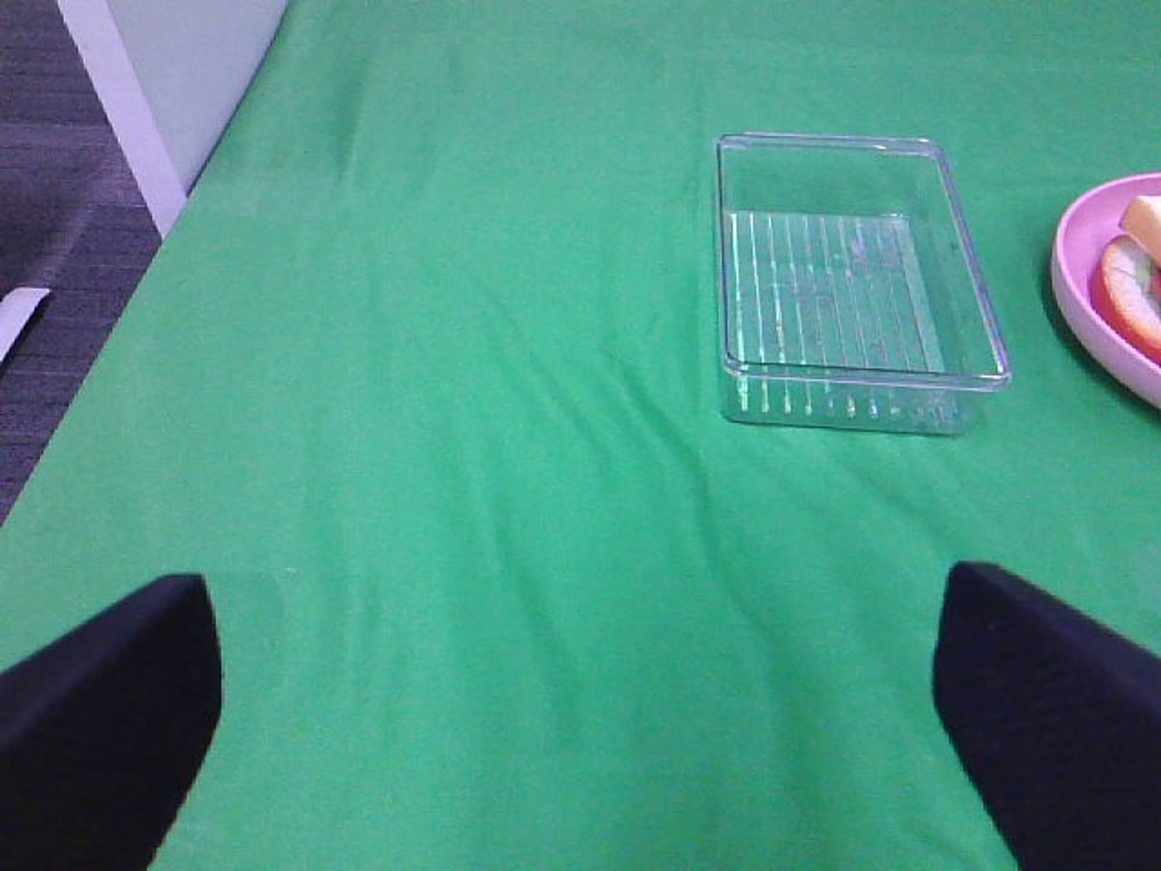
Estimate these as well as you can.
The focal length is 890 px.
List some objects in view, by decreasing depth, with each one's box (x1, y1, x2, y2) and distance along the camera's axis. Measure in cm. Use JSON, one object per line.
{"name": "pink bowl", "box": [1052, 172, 1161, 408], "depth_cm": 53.6}
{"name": "bread", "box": [1090, 236, 1161, 365], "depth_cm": 49.3}

